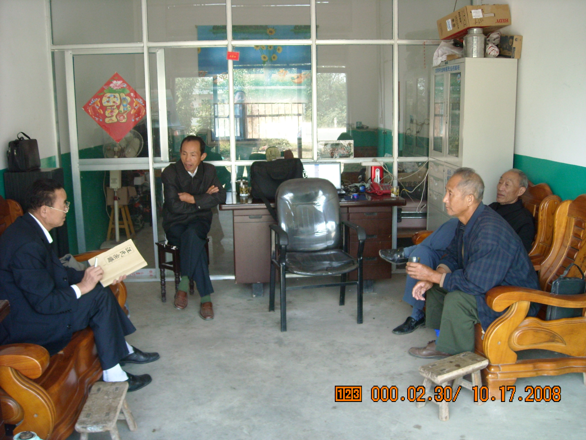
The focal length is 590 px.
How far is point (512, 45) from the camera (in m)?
4.166
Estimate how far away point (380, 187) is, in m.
4.856
